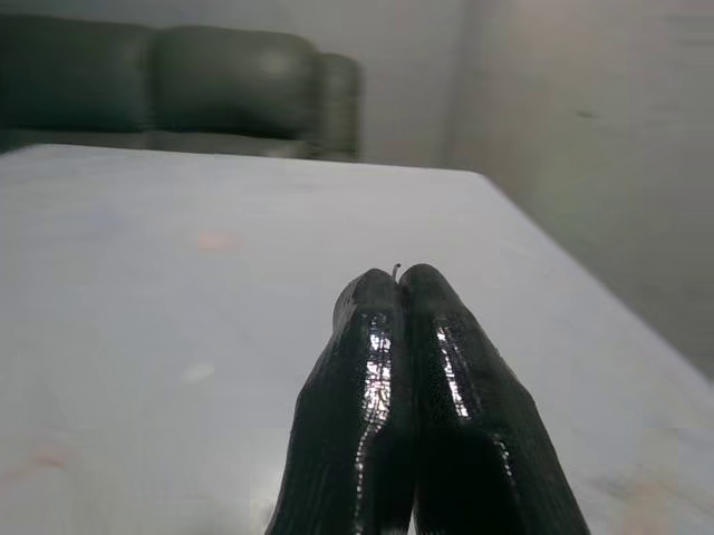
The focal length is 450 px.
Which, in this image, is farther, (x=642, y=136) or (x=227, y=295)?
(x=642, y=136)

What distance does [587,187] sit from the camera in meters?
0.87

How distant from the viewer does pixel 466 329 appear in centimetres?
7.1

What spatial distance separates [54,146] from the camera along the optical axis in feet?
3.01

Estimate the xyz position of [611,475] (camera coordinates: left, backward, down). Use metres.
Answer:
(-0.117, -0.211, 0.101)

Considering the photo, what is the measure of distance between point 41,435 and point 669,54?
991 millimetres

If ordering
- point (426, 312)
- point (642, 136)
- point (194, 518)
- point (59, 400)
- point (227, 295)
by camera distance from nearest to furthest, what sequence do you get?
point (426, 312)
point (194, 518)
point (59, 400)
point (227, 295)
point (642, 136)

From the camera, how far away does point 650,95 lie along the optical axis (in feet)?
2.61

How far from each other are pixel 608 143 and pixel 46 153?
107.8 cm

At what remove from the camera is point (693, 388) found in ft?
0.91

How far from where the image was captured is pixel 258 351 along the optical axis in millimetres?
283

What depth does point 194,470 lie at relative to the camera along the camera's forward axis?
0.650 feet

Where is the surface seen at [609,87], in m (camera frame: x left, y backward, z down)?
(-0.461, -0.840, -0.317)

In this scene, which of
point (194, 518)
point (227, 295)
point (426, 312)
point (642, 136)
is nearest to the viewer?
point (426, 312)

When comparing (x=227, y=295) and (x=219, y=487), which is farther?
(x=227, y=295)

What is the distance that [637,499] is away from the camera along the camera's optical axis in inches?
7.86

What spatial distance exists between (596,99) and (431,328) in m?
0.96

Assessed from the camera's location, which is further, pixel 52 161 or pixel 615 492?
pixel 52 161

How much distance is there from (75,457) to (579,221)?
2.938ft

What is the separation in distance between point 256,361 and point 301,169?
0.63m

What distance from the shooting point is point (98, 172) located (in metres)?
0.84

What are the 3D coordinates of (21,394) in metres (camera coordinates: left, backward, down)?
(0.175, -0.234, 0.070)

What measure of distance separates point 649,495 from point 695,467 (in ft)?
0.12
